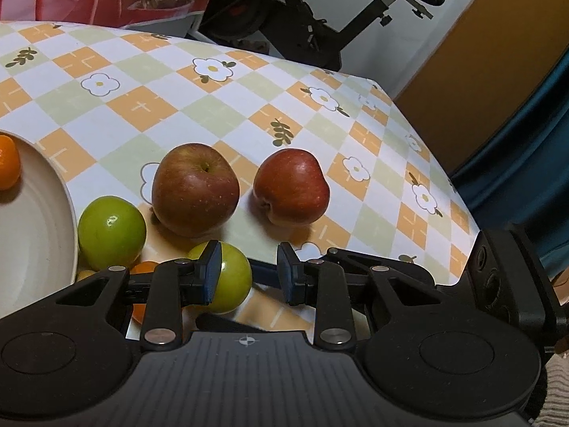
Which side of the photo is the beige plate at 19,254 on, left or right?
Left
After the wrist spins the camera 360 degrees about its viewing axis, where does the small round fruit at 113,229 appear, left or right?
Left
